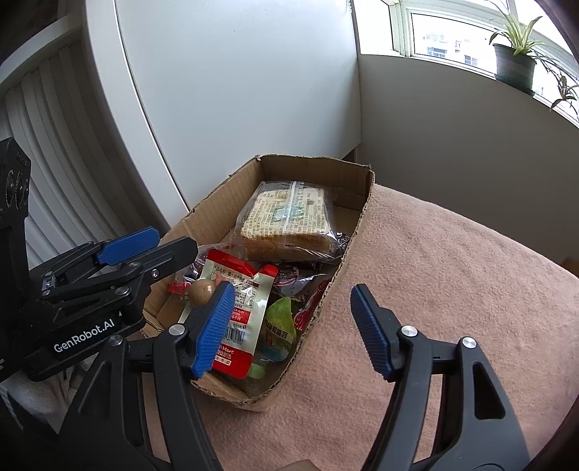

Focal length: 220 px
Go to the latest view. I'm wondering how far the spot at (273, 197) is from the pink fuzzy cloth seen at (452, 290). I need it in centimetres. 21.4
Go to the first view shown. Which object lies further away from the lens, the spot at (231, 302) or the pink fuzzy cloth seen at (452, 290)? pink fuzzy cloth seen at (452, 290)
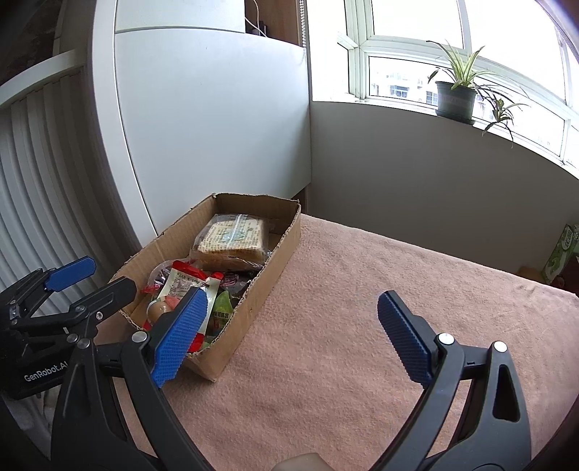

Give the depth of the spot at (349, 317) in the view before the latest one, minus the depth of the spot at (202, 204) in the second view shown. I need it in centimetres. -16.8
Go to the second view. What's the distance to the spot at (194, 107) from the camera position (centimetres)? 33.9
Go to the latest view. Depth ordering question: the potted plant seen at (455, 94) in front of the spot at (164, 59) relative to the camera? No
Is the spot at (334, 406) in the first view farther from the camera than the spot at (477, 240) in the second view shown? No
